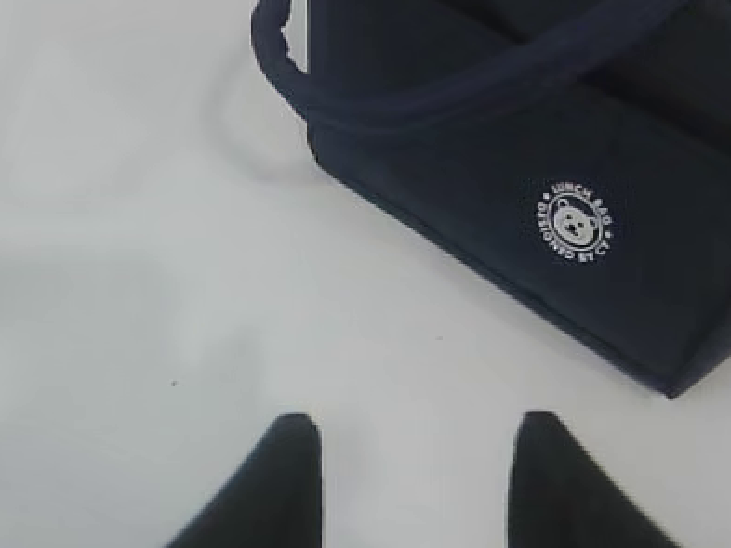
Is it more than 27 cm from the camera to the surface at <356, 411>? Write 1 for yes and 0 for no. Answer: 1
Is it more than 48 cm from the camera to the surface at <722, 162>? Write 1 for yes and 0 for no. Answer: 0
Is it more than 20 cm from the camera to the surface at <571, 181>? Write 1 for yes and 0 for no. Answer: 1
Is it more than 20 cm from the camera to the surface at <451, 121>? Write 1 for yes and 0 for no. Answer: 1
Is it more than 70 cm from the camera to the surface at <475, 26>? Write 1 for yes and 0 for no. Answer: 0
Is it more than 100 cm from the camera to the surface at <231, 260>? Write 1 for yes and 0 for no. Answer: 0
